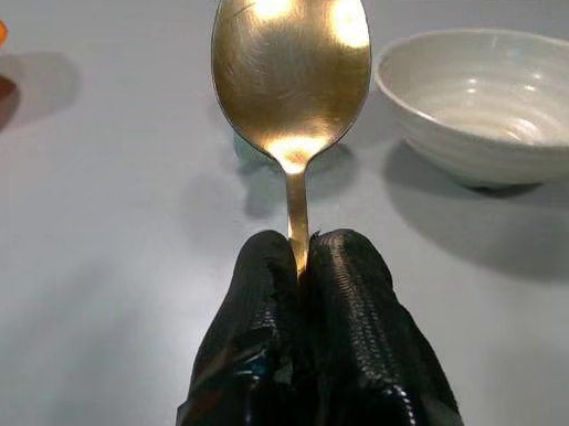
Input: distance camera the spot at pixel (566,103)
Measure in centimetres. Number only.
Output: 27.2
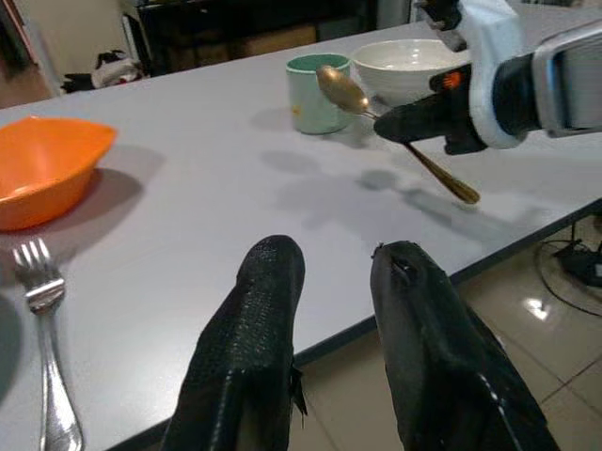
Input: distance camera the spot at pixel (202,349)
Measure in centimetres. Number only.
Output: 6.4
